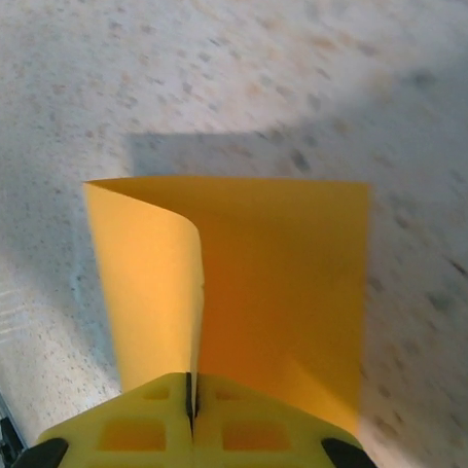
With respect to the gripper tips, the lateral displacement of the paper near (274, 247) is 2.0 cm to the right.
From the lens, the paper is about 9.9 cm away.
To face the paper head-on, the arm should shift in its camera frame up.
